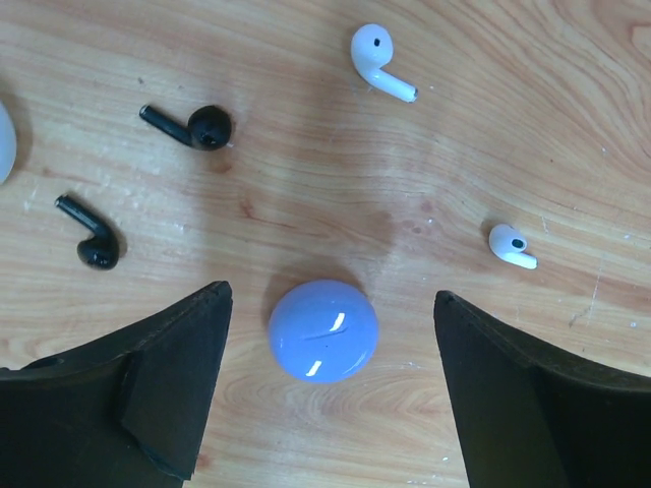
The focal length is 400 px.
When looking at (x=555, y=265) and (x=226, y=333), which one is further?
(x=555, y=265)

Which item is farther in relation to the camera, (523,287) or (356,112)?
(523,287)

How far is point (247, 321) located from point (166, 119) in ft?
0.307

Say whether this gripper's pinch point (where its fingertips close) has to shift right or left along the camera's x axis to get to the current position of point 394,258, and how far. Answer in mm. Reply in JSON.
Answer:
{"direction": "right", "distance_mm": 30}

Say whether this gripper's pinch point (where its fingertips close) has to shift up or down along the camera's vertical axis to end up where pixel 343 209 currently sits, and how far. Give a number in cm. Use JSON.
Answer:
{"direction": "up", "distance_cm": 3.5}

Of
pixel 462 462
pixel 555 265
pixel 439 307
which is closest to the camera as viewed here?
pixel 439 307

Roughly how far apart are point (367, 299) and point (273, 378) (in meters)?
0.065

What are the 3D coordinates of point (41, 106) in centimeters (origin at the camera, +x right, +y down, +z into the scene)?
(-10.6, -5.2, 14.3)

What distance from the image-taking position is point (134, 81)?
144 mm

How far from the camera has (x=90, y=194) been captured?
0.156 m

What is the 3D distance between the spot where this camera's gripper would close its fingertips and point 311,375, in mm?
46

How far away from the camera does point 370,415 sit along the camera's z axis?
8.49 inches

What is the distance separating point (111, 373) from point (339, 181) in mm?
117

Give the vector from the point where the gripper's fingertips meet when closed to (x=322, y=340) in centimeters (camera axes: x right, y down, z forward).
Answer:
(-0.3, 2.0, 1.8)

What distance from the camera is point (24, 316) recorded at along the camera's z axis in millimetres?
170

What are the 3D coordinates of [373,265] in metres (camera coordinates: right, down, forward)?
(0.019, 0.008, 0.184)

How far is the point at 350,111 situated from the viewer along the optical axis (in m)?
0.158

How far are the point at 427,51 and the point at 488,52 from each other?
0.026m

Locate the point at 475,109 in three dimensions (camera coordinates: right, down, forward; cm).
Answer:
(6.0, -5.8, 16.5)

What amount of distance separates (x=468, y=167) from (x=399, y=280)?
0.196 feet

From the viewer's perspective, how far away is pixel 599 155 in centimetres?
18.0

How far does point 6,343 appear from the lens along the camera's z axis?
0.568ft

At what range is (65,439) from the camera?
61 millimetres

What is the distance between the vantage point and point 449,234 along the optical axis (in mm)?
183

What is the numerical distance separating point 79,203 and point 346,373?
131mm

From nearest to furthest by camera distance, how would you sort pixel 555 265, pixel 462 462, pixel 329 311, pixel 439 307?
pixel 439 307 → pixel 329 311 → pixel 555 265 → pixel 462 462

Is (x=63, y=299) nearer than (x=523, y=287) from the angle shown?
Yes
